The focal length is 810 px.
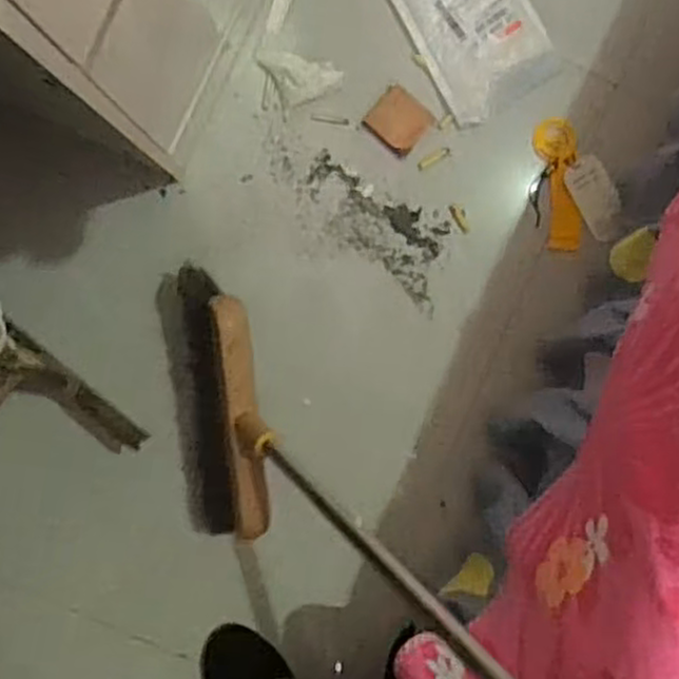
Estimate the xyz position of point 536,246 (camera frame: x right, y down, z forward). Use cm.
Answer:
(22.6, -10.7, 92.3)

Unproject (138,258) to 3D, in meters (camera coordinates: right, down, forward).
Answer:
(-0.227, -0.091, 0.921)

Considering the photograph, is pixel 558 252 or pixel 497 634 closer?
pixel 497 634

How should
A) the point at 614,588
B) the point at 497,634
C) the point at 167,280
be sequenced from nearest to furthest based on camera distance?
1. the point at 614,588
2. the point at 497,634
3. the point at 167,280

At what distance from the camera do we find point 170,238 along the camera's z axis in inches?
36.10

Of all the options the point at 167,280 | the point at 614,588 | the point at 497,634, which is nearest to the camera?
the point at 614,588

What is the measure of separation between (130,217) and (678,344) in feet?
1.956

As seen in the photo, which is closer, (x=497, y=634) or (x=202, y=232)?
(x=497, y=634)

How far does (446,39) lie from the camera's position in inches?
35.14

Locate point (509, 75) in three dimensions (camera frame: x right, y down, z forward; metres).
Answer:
(0.192, -0.298, 0.904)

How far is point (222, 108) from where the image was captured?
0.905 m

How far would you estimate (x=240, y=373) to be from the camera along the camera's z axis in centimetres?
77.9

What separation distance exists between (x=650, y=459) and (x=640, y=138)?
1.571ft

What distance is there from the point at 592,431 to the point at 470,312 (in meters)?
0.259

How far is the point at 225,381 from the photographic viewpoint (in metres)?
0.778

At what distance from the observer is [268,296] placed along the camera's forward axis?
92.1 cm

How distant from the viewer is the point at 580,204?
3.018 feet

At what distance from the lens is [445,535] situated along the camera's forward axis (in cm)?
92.8

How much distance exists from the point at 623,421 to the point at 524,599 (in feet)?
0.563

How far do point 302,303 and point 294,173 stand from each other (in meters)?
0.146

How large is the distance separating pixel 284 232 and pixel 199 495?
0.303 meters

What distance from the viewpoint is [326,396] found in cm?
93.0
